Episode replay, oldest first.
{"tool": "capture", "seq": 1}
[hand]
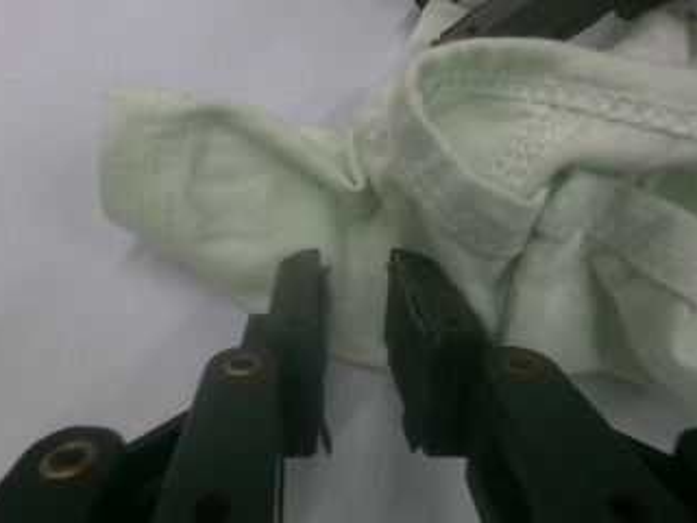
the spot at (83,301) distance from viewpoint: 0.107 metres
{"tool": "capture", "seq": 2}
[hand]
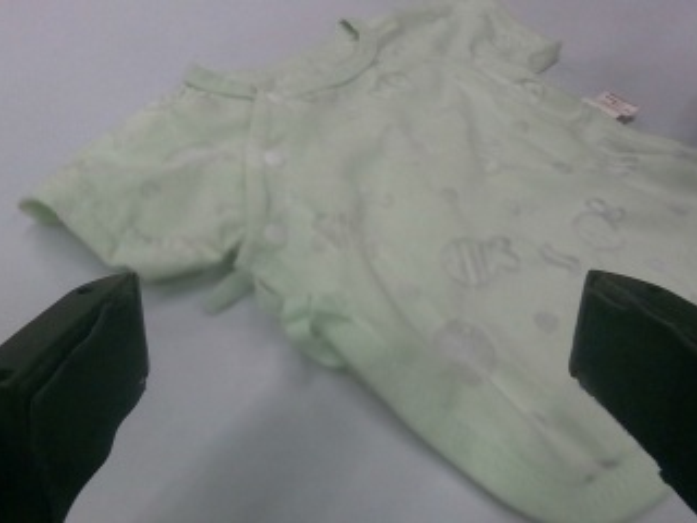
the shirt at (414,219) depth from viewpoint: 0.196 metres
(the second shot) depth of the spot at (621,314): 0.083 metres
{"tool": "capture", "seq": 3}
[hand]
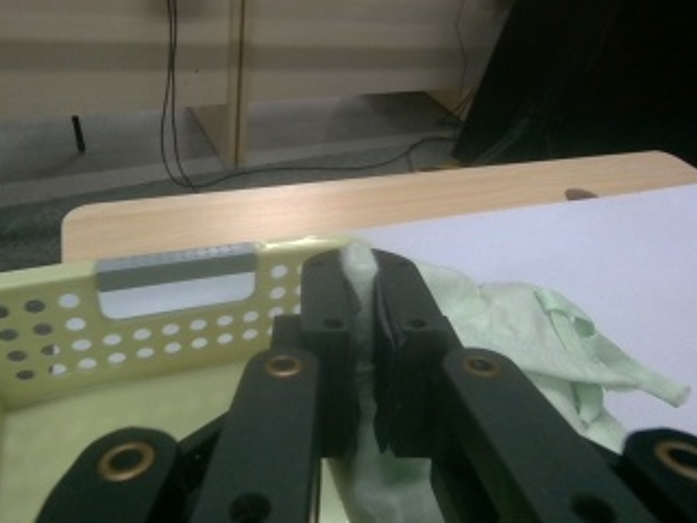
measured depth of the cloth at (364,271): 0.094 metres
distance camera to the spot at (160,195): 1.417 metres
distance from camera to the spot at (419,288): 0.088 metres
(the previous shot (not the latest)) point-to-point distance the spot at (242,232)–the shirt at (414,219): 0.070 metres
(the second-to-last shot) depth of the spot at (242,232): 0.182 metres
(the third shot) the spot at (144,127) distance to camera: 1.669 metres
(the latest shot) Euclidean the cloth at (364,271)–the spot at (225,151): 1.594 metres
